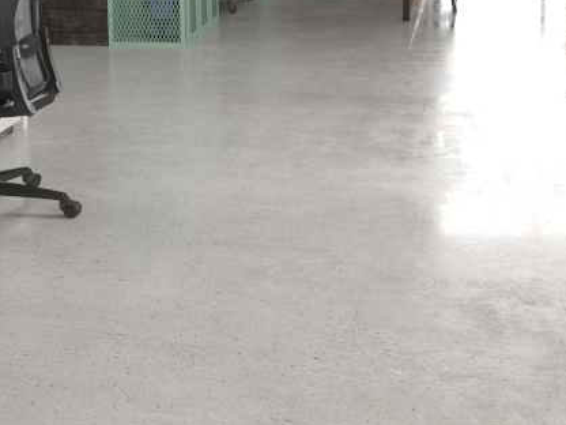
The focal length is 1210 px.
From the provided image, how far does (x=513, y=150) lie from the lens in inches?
207

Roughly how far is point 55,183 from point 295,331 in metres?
1.74

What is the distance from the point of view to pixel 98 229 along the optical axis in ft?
13.8

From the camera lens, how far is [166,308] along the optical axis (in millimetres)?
3522

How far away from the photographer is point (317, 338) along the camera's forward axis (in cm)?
333

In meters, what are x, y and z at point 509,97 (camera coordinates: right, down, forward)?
(1.18, -0.60, 6.33)

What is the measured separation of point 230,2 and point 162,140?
419 cm

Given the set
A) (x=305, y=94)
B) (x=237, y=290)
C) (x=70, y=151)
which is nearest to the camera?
(x=237, y=290)

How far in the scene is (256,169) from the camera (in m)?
4.97

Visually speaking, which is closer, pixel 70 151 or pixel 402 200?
pixel 402 200

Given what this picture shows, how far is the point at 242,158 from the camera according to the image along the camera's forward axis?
5137 mm

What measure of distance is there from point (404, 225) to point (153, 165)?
1.25 m

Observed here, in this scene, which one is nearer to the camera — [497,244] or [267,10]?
[497,244]

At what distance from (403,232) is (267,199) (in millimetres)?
607

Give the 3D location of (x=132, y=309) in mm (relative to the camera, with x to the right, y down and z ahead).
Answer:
(-434, 277, 3512)

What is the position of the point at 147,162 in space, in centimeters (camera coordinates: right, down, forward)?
(-57, -21, 507)

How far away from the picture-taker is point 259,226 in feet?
13.9

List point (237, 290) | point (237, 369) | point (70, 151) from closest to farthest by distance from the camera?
point (237, 369) < point (237, 290) < point (70, 151)

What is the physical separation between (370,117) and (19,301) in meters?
2.71

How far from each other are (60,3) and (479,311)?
5.14 metres

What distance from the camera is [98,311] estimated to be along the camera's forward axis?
350 cm

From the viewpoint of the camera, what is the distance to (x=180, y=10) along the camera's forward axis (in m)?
7.83

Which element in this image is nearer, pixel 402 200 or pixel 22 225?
pixel 22 225
